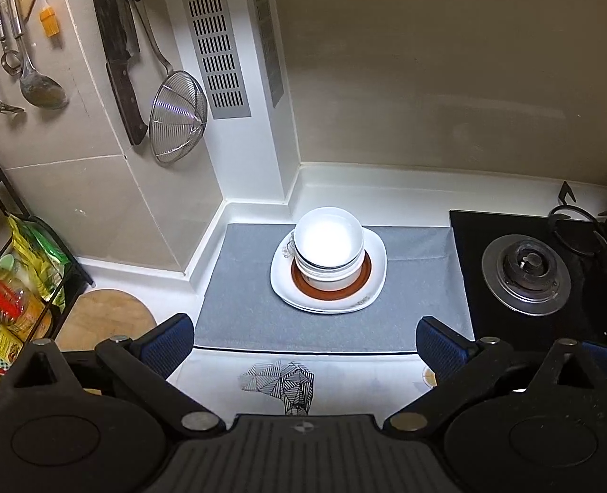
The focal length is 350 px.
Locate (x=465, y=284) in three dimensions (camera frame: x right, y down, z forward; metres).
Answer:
(0.315, 0.075, 0.651)

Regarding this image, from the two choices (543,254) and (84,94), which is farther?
(543,254)

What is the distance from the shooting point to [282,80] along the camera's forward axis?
27.52 inches

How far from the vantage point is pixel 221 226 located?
0.802 meters

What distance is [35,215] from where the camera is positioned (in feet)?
2.117

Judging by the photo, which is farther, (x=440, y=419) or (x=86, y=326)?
(x=86, y=326)

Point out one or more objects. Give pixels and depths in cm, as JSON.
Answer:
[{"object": "desk", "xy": [357, 382], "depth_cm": 55.8}, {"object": "grey mat", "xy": [243, 311], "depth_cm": 67.0}, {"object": "gas hob", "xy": [527, 273], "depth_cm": 61.0}, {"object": "white square-ish plate", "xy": [373, 259], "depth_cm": 69.2}]

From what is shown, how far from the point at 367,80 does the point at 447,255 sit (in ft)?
1.325

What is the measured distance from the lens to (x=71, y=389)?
0.064 m

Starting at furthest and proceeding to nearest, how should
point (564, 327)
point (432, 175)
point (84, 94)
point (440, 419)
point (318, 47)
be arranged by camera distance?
point (432, 175) > point (318, 47) > point (564, 327) > point (84, 94) > point (440, 419)

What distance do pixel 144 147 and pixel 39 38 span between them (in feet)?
0.836

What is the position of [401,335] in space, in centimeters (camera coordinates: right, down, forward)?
(17.0, 15.6, 60.0)

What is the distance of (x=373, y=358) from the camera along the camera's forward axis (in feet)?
1.912

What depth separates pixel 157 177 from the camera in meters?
0.568

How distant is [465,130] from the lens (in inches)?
28.82

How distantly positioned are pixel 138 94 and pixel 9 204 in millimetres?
464

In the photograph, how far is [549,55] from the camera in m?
0.544

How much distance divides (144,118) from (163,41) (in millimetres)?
158
